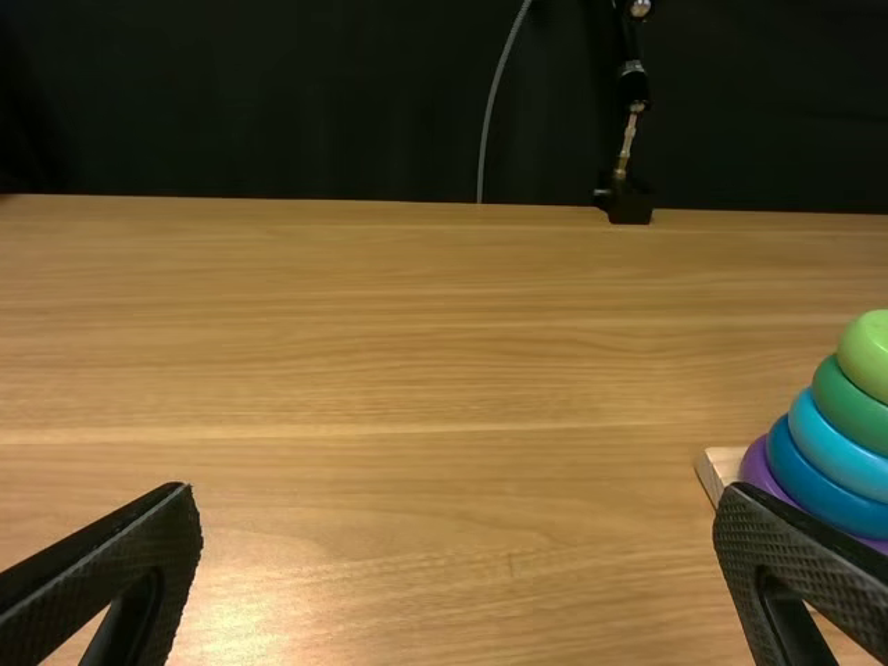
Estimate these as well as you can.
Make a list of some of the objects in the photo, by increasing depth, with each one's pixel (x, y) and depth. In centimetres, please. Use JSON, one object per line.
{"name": "colorful ring stacking toy", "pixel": [862, 419], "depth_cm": 20.7}
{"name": "colorful ring stacking toy", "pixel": [847, 464], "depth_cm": 21.3}
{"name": "colorful ring stacking toy", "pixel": [819, 496], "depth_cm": 22.5}
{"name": "colorful ring stacking toy", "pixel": [754, 469], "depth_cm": 25.8}
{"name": "black metal clamp mount", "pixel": [625, 200], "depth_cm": 58.0}

